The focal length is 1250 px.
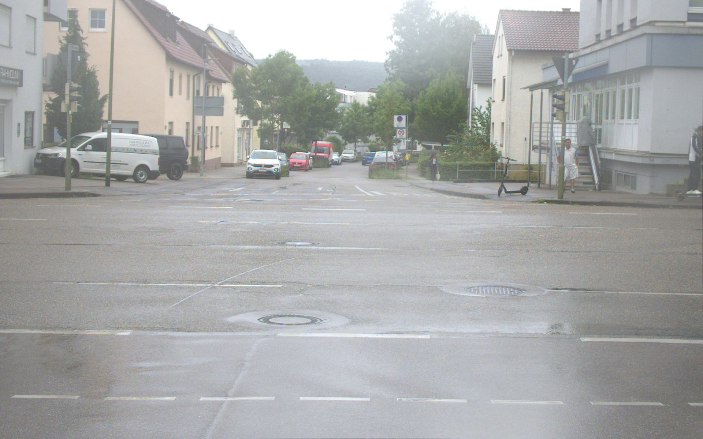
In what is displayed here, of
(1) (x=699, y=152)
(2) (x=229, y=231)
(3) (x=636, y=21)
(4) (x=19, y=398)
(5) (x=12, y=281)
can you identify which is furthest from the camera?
(3) (x=636, y=21)

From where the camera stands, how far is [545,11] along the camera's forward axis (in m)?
77.6

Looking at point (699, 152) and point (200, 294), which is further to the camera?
point (699, 152)

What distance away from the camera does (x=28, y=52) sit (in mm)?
43766

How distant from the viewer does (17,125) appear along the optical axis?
143ft

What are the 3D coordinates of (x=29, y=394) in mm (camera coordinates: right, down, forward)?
(-2389, 1328, 9363)

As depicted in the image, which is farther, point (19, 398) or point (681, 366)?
point (681, 366)

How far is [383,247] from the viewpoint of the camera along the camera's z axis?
20.8 meters

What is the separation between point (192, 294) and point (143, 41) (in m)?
52.1

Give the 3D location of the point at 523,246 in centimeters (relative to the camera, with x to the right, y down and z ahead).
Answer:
(294, 53, 2114)

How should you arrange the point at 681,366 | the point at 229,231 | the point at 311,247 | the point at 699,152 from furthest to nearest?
the point at 699,152 > the point at 229,231 > the point at 311,247 > the point at 681,366

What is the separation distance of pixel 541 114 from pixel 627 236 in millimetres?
51911

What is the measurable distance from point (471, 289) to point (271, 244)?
19.2 ft

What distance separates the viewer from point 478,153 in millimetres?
77942

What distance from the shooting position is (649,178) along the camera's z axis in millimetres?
38925

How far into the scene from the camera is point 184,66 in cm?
6796

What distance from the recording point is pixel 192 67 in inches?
2799

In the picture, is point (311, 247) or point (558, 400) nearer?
point (558, 400)

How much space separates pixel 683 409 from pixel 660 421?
588mm

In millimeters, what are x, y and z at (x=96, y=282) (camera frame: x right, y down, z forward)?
(-3274, 867, 16229)

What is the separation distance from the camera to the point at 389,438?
7935 mm

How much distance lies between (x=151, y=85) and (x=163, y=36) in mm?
2664

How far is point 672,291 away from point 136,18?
53088mm
